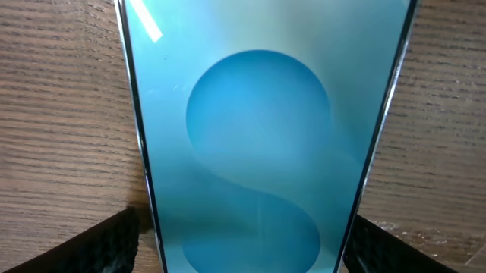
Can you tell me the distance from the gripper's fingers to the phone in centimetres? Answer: 5.8 centimetres
